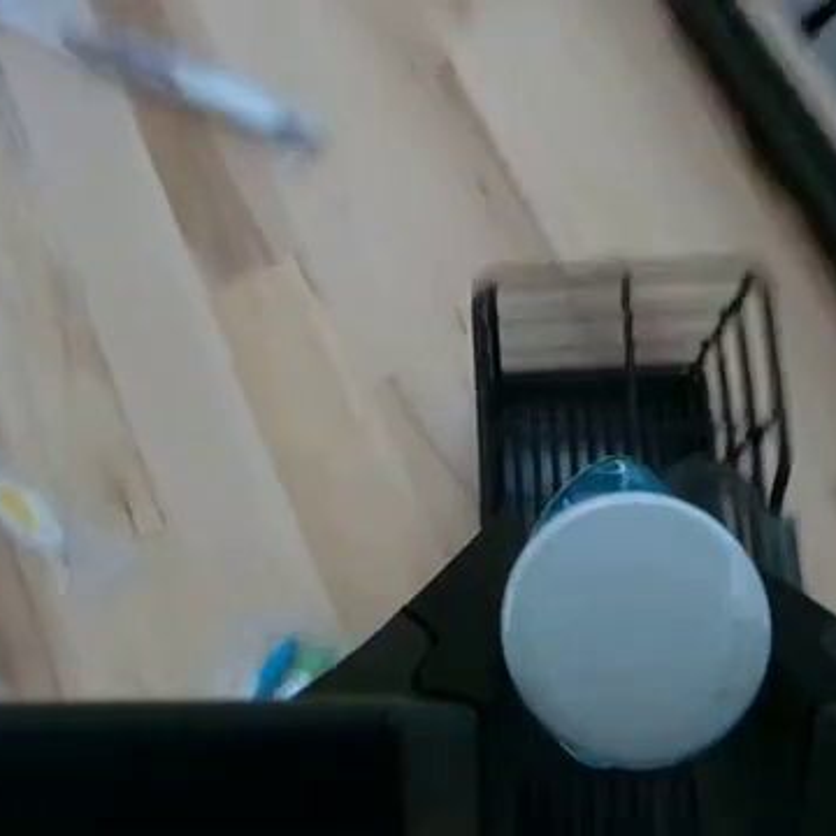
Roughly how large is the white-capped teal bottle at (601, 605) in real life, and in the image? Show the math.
Actual size ≈ 2.4 cm
Edges: (523, 548), (747, 711)
Size in the image = √((747 - 523)² + (711 - 548)²) = 277 px
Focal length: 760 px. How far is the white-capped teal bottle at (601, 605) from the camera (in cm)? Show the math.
Depth = focal length · actual size / size in the image = 760 · 2.4 / 277 = 6.6 cm
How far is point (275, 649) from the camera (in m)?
0.26
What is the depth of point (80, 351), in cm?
29.1
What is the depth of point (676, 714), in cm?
6.5
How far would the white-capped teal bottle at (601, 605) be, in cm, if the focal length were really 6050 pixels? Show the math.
Depth = focal length · actual size / size in the image = 6050 · 2.4 / 277 = 52.4 cm
